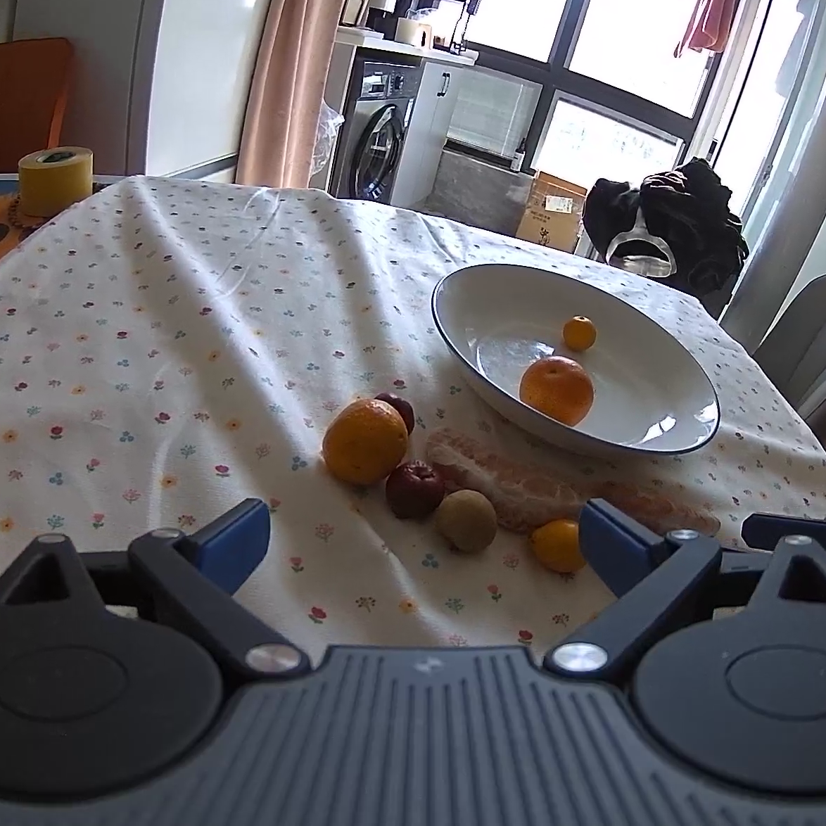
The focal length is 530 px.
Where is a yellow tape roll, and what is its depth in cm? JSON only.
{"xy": [54, 181], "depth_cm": 36.7}
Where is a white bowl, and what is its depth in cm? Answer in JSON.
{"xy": [467, 290], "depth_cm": 36.4}
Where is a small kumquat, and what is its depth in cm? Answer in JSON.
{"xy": [578, 333], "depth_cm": 37.9}
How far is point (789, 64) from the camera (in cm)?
138.3
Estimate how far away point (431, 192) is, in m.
2.81
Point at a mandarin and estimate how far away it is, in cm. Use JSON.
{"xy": [556, 389], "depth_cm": 28.3}
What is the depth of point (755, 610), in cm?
6.2
